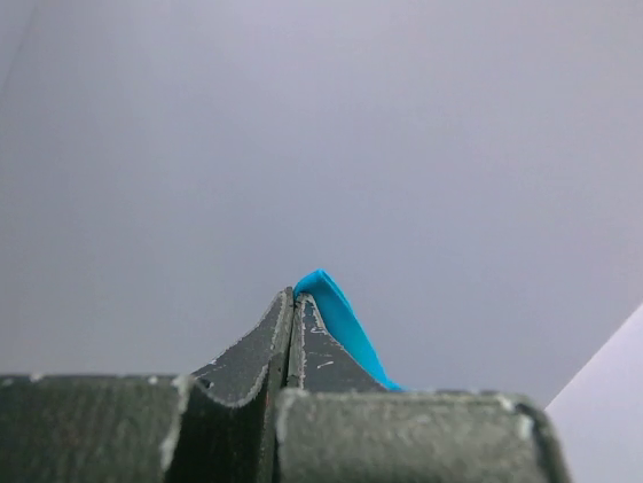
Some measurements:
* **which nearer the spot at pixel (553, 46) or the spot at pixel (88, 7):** spot at pixel (88, 7)
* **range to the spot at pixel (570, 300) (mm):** 913
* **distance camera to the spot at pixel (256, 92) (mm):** 665
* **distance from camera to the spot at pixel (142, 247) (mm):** 725
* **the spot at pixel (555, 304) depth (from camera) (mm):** 910
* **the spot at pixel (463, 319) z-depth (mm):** 887
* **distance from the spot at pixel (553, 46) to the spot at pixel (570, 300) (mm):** 493
